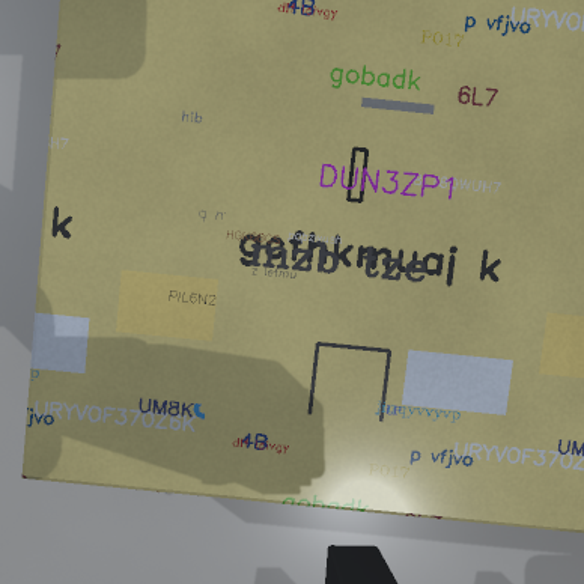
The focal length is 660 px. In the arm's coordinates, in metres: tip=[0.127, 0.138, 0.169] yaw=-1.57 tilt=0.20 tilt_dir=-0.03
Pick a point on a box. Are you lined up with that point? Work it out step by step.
Box: pixel (368, 258)
Spot straight below the gripper: (167, 432)
Gap right in the picture ≈ 0.042 m
Gap up in the picture ≈ 0.050 m
Picture right, in the arm's axes = (cos(yaw), sin(yaw)) = (cos(-1.57), sin(-1.57)) = (0.001, -1.000)
Picture up, in the arm's axes = (-sin(yaw), cos(yaw)) = (1.000, 0.001)
Move = gap right × picture right + gap up × picture up = 0.042 × (0.001, -1.000) + 0.050 × (1.000, 0.001) = (0.050, -0.042) m
New position = tip + move = (0.127, 0.138) + (0.050, -0.042) = (0.177, 0.096) m
Length of the move = √(0.050² + (-0.042)²) = 0.065 m
Lined up (within 0.02 m)? 0.065 ≥ 0.02, so no
